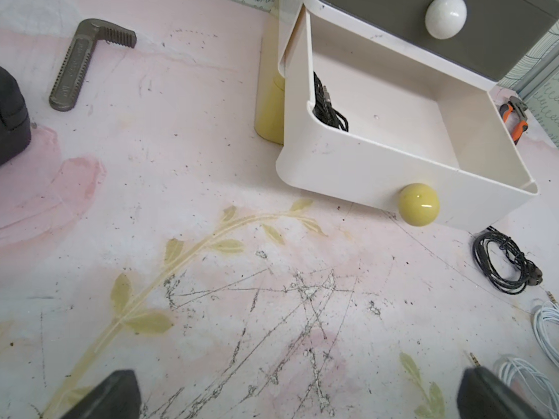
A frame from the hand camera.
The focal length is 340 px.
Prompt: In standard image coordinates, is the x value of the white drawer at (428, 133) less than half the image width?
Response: no

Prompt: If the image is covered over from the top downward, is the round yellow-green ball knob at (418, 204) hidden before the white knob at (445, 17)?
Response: no

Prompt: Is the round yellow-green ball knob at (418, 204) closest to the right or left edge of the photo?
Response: right

